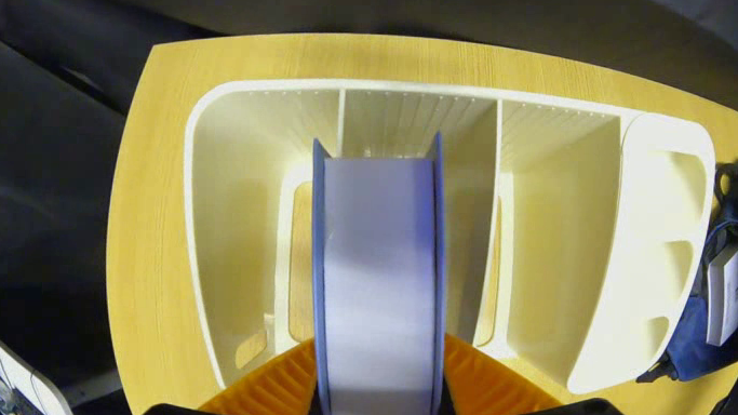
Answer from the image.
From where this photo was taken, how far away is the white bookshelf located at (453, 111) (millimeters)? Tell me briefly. Along the camera's viewing axis, the white bookshelf located at (453, 111) is 168 millimeters out.
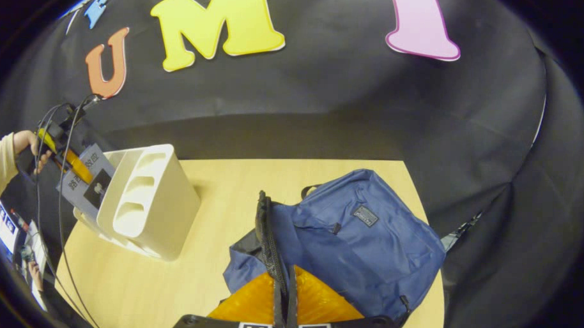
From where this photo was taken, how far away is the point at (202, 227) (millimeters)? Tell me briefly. Along the camera's viewing axis, the point at (202, 227) is 467 millimeters out.
